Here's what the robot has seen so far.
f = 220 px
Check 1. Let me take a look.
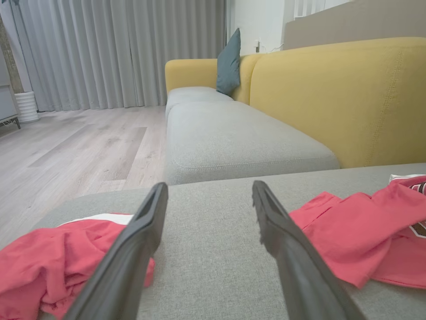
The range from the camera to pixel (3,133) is 226 centimetres.
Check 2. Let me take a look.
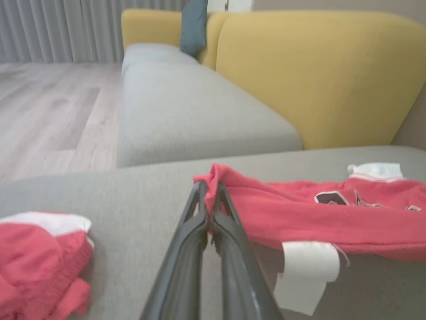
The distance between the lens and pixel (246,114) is 71 centimetres.
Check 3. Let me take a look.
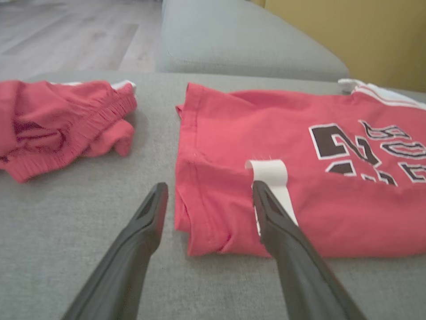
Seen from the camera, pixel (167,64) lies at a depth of 56 centimetres.
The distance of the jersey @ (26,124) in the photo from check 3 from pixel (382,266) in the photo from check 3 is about 29 centimetres.
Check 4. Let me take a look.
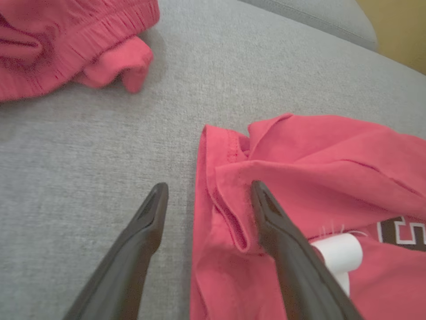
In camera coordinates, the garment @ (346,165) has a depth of 11 centimetres.
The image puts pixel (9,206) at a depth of 9 centimetres.
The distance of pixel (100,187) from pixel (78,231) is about 2 centimetres.
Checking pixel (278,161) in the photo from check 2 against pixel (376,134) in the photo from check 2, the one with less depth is pixel (278,161) in the photo from check 2.
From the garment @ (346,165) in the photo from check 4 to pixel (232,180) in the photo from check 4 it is 6 centimetres.
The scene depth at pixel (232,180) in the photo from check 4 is 10 centimetres.
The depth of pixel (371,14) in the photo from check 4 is 65 centimetres.
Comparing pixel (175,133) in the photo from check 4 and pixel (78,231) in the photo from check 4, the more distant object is pixel (175,133) in the photo from check 4.
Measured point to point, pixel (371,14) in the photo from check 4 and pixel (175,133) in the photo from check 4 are 82 centimetres apart.
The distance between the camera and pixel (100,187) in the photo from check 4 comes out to 11 centimetres.
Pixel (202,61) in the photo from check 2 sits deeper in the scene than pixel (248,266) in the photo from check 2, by 170 centimetres.
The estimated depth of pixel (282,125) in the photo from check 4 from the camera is 13 centimetres.
